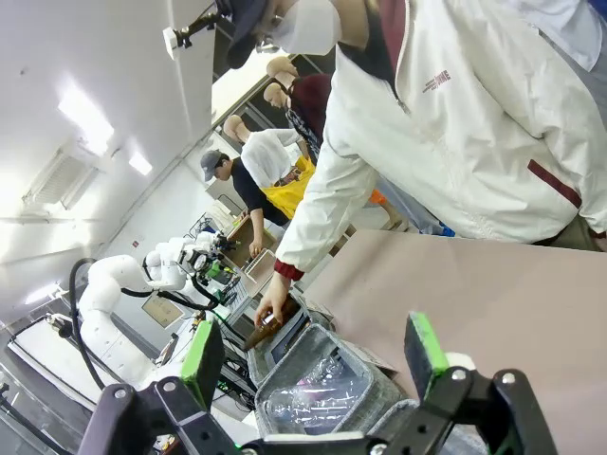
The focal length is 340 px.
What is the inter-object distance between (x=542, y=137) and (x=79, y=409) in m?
4.080

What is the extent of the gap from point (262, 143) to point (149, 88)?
56.35 inches

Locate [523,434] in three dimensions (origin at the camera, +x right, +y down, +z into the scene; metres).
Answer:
(0.055, 0.050, 0.064)

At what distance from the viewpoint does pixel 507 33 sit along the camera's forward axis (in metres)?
0.352

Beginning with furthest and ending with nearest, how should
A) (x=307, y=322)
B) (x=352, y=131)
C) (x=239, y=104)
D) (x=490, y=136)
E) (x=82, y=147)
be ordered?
(x=239, y=104) → (x=82, y=147) → (x=307, y=322) → (x=352, y=131) → (x=490, y=136)

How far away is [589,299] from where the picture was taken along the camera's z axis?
0.334 metres

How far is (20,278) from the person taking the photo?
9.210 feet

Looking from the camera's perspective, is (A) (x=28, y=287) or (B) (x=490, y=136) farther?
(A) (x=28, y=287)

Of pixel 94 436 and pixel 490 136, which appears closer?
pixel 94 436

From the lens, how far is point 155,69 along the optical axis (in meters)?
2.608

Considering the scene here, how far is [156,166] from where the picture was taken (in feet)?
15.244

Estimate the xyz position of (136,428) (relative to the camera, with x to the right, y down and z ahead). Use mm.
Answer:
(-52, 60, 85)

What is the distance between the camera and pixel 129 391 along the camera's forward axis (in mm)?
90

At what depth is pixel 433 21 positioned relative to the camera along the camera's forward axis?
40.8 centimetres

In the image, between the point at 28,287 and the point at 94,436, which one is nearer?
the point at 94,436

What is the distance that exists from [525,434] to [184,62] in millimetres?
3599

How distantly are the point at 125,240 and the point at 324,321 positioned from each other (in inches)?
210.32

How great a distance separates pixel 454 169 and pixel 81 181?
3329 millimetres

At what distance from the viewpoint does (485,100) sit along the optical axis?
16.53 inches

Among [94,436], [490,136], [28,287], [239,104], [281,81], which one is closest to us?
[94,436]

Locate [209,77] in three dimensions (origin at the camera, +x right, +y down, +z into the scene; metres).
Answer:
(-1.161, -1.921, 3.789)

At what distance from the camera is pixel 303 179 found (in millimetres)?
2462

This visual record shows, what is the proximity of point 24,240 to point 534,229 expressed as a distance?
3.583m
